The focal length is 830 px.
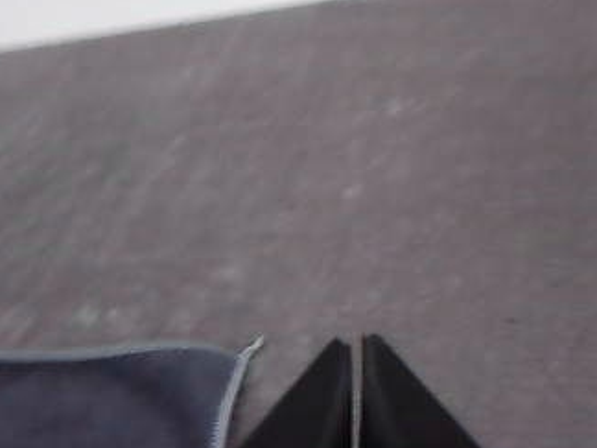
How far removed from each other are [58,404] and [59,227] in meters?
0.16

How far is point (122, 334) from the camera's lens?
1.591 ft

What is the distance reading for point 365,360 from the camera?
0.13 meters

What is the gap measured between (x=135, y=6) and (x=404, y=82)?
1.059 ft

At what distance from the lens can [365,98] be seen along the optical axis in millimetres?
593

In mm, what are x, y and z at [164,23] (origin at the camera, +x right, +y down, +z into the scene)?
(-128, -192, 797)

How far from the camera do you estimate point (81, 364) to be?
475 mm

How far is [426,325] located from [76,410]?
187 mm

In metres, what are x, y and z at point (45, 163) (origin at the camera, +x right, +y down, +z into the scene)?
(-0.195, -0.048, 0.656)

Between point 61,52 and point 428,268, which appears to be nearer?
point 428,268

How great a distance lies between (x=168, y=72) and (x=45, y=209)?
173 mm

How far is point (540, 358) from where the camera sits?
0.39 meters

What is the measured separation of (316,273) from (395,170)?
0.307 feet

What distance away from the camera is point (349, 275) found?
0.46 meters

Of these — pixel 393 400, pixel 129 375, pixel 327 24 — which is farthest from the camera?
pixel 327 24

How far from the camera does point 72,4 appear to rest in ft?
2.66

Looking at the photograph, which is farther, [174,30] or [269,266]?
[174,30]

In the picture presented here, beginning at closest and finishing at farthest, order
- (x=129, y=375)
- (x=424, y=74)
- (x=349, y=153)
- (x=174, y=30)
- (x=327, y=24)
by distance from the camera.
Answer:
(x=129, y=375) → (x=349, y=153) → (x=424, y=74) → (x=327, y=24) → (x=174, y=30)

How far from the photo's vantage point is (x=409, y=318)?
16.84 inches

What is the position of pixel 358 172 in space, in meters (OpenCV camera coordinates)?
(0.038, -0.033, 0.531)

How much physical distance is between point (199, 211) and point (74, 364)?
0.13 meters

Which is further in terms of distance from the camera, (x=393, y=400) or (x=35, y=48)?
(x=35, y=48)

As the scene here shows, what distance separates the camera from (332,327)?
0.44 m
